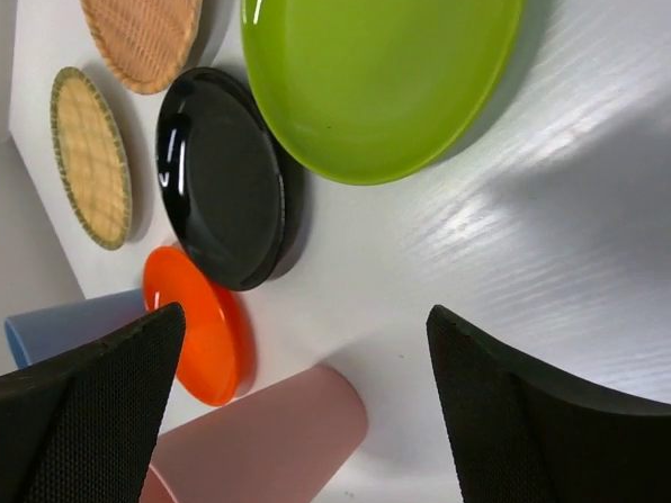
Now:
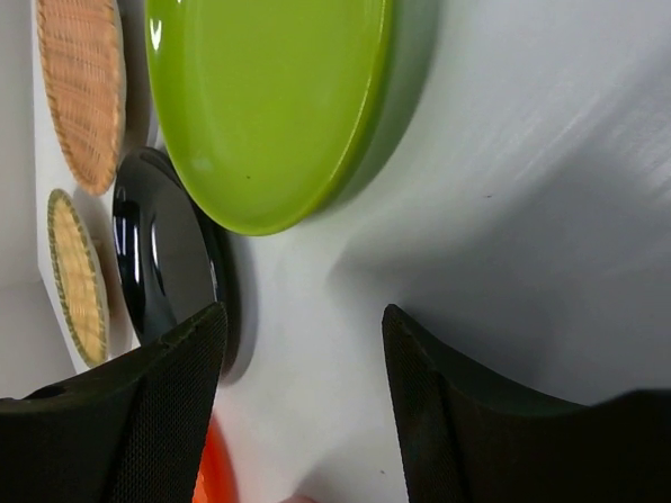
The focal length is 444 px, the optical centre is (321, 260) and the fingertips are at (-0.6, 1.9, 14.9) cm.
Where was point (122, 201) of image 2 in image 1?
[176, 112]
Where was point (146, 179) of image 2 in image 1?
[210, 98]
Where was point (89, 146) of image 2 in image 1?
[128, 38]
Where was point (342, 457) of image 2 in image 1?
[374, 340]
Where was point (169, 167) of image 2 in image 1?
[249, 100]
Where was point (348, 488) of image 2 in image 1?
[370, 363]
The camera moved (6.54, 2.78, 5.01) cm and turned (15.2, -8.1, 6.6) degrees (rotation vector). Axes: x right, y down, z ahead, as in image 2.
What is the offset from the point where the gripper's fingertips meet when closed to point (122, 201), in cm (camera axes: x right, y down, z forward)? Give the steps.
Match in image 1: (176, 112)
Lens distortion: small
With the camera's turn undone = (176, 112) rotated by (-15.2, 8.1, -6.6) degrees = (240, 250)
Shift in x = 240 - 122 = 118 px
Pixels from centre = 240 - 321 = -81 px
Depth = (focal length · move right - pixels from centre · move ahead) / shift = (444 · 6.54 - (-81) · 5.01) / 118 = (2903.76 - (-405.81)) / 118 = 3309.57 / 118 = 28.0 cm
Right of the camera ≈ -12.8 cm
Down from the camera ≈ -3.7 cm
From the fingertips = (right, down, depth) - fingertips = (-12.8, -3.7, 28.0) - (-0.6, 1.9, 14.9) = (-12.2, -5.6, 13.1) cm
Would the fingertips close on that exact spot? no
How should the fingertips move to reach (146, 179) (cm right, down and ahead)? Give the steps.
Match in image 1: (210, 98)
Lens distortion: small
With the camera's turn undone = (210, 98) rotated by (-15.2, 8.1, -6.6) degrees = (269, 234)
Shift in x = 269 - 146 = 123 px
Pixels from centre = 269 - 321 = -52 px
Depth = (focal length · move right - pixels from centre · move ahead) / shift = (444 · 6.54 - (-52) · 5.01) / 123 = (2903.76 - (-260.52)) / 123 = 3164.28 / 123 = 25.7 cm
Right of the camera = (x - centre x) · depth / focal length = (146 - 321) · 25.7 / 444 = -10.1 cm
Down from the camera = (y - centre y) · depth / focal length = (179 - 260) · 25.7 / 444 = -4.7 cm
From the fingertips = (right, down, depth) - fingertips = (-10.1, -4.7, 25.7) - (-0.6, 1.9, 14.9) = (-9.5, -6.6, 10.8) cm
Would the fingertips close on that exact spot? no
